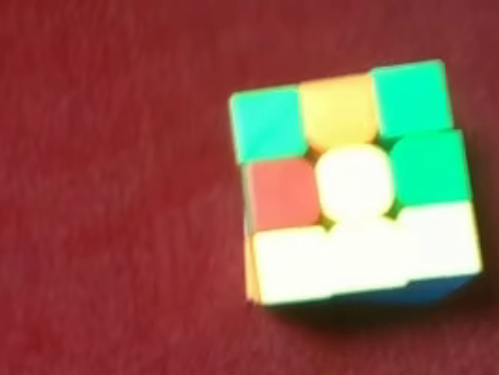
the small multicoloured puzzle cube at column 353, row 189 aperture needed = 5.5 centimetres.
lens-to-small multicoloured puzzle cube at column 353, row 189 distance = 27.8 centimetres.
